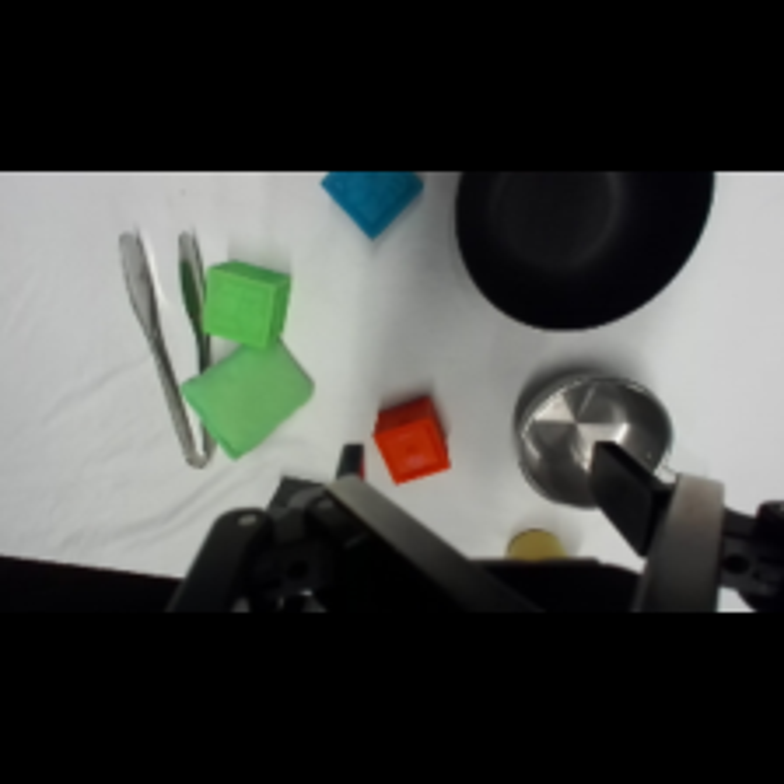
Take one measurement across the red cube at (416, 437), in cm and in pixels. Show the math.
True size: about 6.2 cm
Opposite edges: (378, 450), (441, 429)
Apparent size = sqrt((441 - 378)^2 + (450 - 429)^2) = 66 px
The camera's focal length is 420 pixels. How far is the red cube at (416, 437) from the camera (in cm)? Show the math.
Depth = focal length * true size / apparent size = 420 * 6.2 / 66 = 39.5 cm
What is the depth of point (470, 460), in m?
0.45
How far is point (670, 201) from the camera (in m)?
0.32
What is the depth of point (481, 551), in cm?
49.6
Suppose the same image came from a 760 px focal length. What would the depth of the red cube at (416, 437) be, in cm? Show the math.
Depth = focal length * true size / apparent size = 760 * 6.2 / 66 = 71.4 cm
